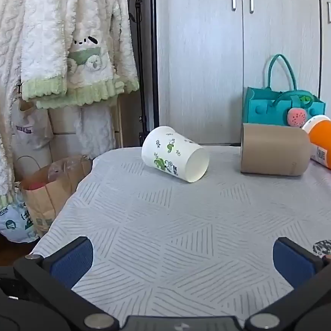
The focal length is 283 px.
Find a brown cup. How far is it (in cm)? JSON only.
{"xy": [274, 154], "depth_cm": 39.2}
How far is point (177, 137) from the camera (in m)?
0.41
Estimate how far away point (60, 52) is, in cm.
60.0
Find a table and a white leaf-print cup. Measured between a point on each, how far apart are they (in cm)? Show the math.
Table: at (213, 243), depth ≈ 27.4 cm
White leaf-print cup: at (175, 154), depth ≈ 38.8 cm
Gap across the image ≈ 10.4 cm
Depth gap = 38.8 - 27.4 = 11.4 cm
Distance = √(gap across the image² + depth gap²) = √(10.4² + 11.4²) = 15.4 cm
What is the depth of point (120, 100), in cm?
122.9
